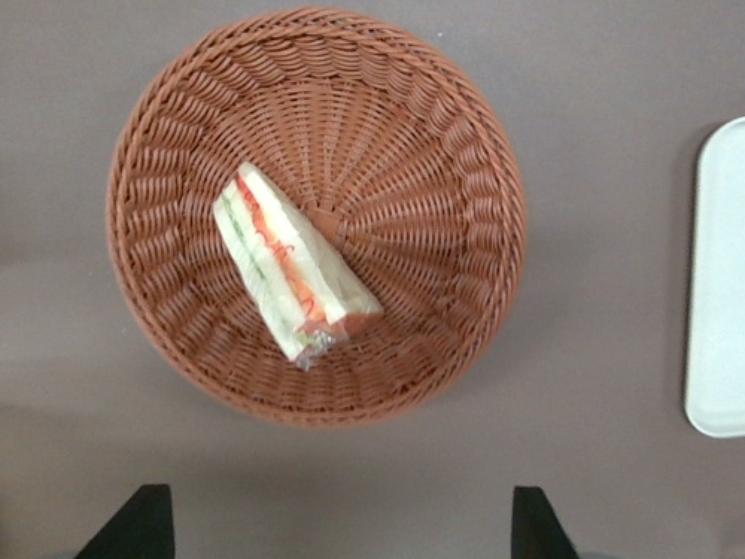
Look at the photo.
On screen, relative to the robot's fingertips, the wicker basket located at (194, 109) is higher.
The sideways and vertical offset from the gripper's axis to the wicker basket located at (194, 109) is 0.123 metres to the left and 0.149 metres up.
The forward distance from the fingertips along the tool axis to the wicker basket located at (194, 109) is 0.267 metres.
